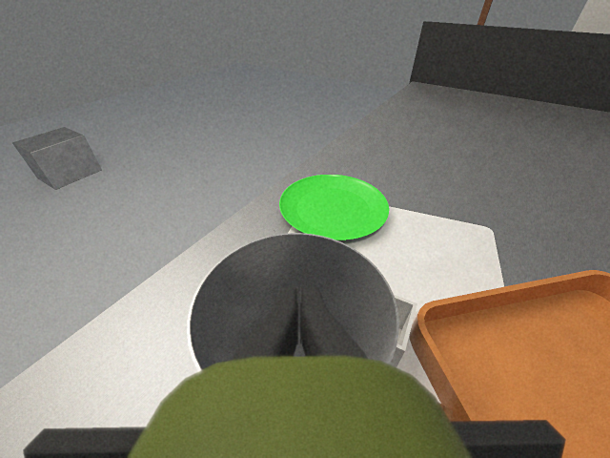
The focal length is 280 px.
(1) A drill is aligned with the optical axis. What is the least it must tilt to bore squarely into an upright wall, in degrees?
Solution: 41 deg
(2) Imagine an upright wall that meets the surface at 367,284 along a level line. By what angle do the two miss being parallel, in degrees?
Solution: 2 deg
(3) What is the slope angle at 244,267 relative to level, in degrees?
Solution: 88 deg
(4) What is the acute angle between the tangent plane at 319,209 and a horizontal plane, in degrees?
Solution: 0 deg
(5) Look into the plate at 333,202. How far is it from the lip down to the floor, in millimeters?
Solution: 14 mm
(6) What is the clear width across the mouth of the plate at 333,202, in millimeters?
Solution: 210 mm
